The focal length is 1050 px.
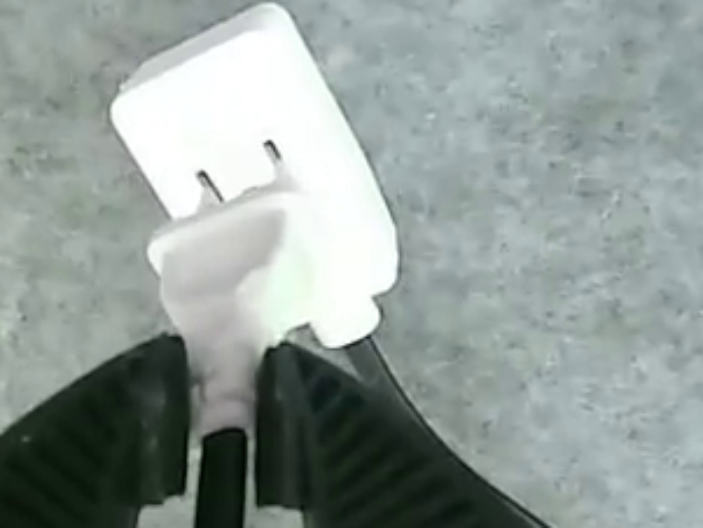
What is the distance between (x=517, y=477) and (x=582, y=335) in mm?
34

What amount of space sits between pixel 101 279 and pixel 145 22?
0.168 feet

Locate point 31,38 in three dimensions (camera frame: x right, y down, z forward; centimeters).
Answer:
(-5.4, -3.8, 17.4)

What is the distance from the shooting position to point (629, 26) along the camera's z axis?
6.66 inches

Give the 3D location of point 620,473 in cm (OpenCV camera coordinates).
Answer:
(5.2, 4.0, 21.1)

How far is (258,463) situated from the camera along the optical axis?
125 mm

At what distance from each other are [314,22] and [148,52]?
29mm

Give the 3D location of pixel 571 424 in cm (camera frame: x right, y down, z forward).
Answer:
(4.1, 3.0, 20.6)

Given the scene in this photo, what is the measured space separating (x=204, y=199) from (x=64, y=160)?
1.65 inches

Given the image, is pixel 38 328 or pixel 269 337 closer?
pixel 269 337

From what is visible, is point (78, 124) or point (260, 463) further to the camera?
point (78, 124)

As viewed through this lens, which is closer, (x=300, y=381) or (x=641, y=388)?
(x=300, y=381)

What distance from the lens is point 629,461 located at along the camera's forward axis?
21.0 centimetres

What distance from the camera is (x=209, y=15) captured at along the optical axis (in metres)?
0.17

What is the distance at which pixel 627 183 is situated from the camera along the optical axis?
182 mm

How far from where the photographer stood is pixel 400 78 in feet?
0.57

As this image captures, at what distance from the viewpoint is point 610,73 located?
0.17 m

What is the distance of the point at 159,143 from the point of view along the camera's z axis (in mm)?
153

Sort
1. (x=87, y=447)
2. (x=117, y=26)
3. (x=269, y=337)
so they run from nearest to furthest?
1. (x=87, y=447)
2. (x=269, y=337)
3. (x=117, y=26)

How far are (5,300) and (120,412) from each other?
94 mm

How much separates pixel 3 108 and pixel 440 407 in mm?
99

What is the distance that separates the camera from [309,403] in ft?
0.40

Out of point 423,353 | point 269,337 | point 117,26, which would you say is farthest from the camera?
point 423,353
